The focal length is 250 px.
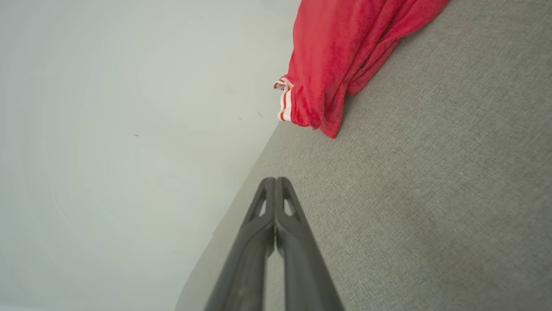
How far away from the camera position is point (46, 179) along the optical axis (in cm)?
61.7

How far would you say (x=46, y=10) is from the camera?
0.440 metres

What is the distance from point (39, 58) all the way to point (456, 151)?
0.694 meters

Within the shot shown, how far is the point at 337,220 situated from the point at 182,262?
0.798m

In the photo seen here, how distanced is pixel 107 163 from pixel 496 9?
2.442 feet

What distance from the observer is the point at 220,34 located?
507mm

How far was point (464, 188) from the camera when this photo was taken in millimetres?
139

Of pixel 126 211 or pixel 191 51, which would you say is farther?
pixel 126 211

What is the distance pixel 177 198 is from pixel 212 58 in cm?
39.9

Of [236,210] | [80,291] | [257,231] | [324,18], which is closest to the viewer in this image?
[257,231]

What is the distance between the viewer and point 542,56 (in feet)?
0.420

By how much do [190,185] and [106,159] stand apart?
211 mm

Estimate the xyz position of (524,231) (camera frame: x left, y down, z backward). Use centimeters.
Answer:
(-12.0, 3.7, -11.1)

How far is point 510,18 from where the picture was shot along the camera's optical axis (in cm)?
15.0

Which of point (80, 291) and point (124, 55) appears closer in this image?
point (124, 55)

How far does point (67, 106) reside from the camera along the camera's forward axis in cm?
53.4

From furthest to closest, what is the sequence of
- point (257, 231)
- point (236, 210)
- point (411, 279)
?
1. point (236, 210)
2. point (411, 279)
3. point (257, 231)

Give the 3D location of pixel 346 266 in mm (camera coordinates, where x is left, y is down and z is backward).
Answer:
(-55, 87, -189)

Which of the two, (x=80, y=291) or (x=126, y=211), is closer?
(x=126, y=211)

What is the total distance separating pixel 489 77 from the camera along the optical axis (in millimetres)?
148

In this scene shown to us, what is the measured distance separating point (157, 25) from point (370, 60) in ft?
1.461

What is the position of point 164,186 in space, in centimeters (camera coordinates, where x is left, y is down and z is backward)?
(30.6, 8.4, -67.7)

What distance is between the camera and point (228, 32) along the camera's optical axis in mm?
507
